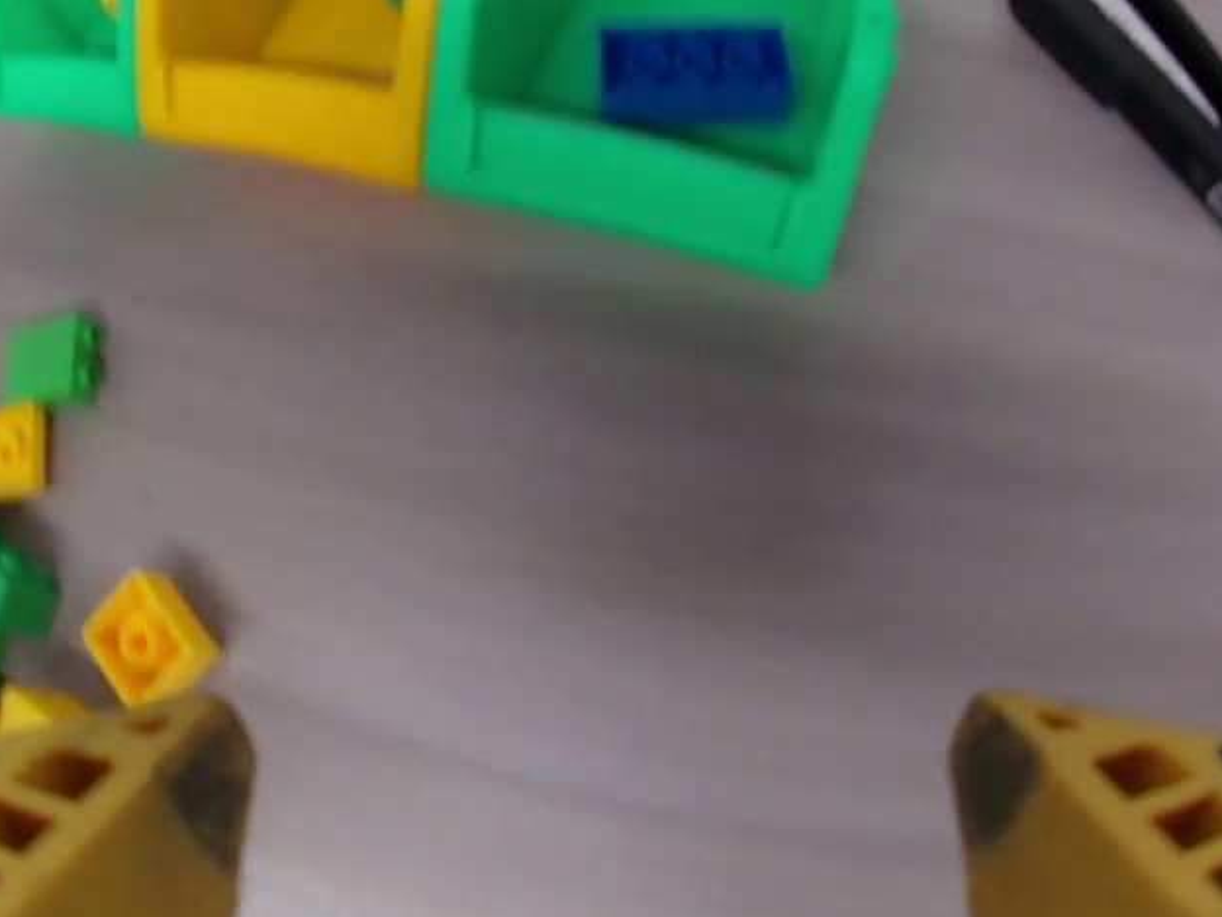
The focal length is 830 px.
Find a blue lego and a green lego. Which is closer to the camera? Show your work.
Blue lego: pixel (662, 75), depth ≈ 25.7 cm
Green lego: pixel (10, 592), depth ≈ 20.1 cm
Comparison: 20.1 < 25.7
Closer to the camera: green lego
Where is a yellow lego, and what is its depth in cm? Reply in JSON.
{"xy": [145, 637], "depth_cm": 20.9}
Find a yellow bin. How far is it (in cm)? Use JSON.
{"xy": [277, 48], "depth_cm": 29.7}
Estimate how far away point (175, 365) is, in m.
0.255
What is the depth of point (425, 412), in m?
0.244
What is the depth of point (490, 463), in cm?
23.8
